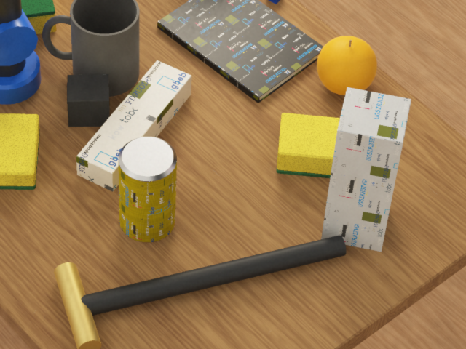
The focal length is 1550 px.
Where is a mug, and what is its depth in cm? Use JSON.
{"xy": [98, 47], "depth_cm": 189.2}
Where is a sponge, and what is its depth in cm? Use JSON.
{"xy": [306, 145], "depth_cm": 187.2}
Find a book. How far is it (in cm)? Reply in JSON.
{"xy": [242, 43], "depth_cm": 201.6}
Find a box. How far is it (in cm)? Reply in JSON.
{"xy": [134, 122], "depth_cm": 188.7}
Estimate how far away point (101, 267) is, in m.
1.790
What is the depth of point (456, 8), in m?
3.023
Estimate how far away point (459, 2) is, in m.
3.033
